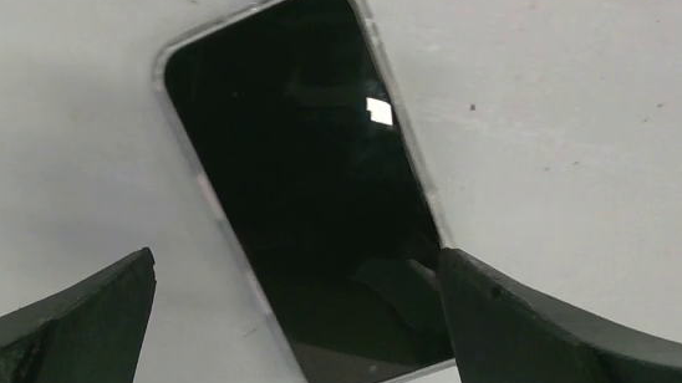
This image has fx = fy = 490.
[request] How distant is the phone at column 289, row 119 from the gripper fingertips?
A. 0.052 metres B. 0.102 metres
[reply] A
